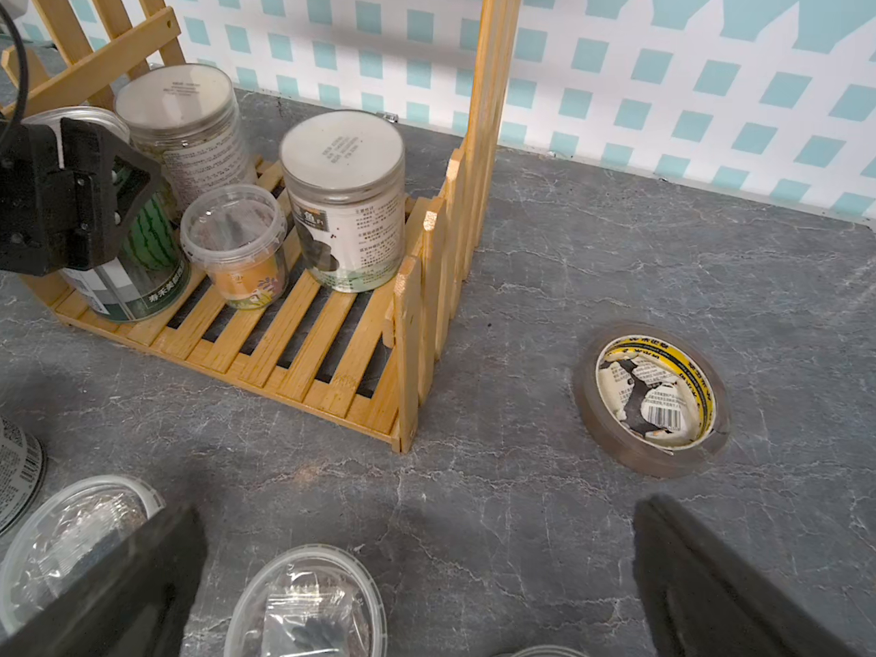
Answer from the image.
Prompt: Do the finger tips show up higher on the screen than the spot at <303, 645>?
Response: yes

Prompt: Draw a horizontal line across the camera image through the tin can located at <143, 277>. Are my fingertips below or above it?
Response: below

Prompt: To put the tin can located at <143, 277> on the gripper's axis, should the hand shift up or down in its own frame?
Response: down

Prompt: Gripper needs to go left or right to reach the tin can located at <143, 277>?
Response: left

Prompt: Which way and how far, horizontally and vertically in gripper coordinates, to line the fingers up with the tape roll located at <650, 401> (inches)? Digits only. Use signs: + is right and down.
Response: +6.3, +5.0

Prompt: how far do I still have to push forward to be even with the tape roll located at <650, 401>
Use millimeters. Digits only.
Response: 188

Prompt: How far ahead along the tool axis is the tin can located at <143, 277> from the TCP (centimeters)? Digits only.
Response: 21.9

